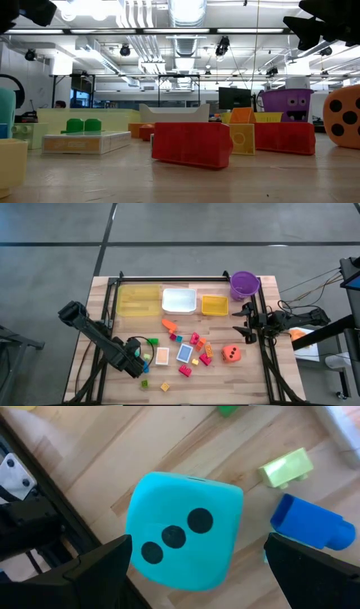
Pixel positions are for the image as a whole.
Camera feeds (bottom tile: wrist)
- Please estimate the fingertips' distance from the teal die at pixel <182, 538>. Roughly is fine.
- 17 millimetres
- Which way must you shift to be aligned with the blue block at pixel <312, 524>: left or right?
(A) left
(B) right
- B
